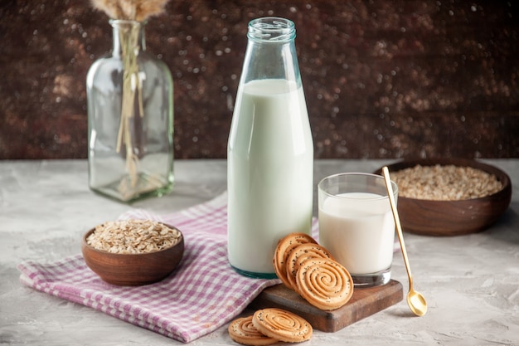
From the camera's point of view, is the brown bowl with oats at (448,195) or the gold spoon at (412,294) farther away?
A) the gold spoon
B) the brown bowl with oats
-> B
How far is the glass vase at (129,119) from where the picture was taken?
A) 1.6m
B) 12.7m
C) 3.1m
D) 6.3m
-> A
Let me know the depth of the glass milk bottle at (267,149).
A) 1.9m
B) 1.2m
-> B
Estimate the camera's range to the purple and white checkered towel at (172,295).
A) 5.6m
B) 1.3m
C) 2.7m
-> B
Say whether point (420,80) is located less than 0.8m from the camera that shot this.
A) Yes
B) No
-> B
Which object, point (108,278) or point (317,119), has more distance to the camera?
A) point (108,278)
B) point (317,119)
-> B
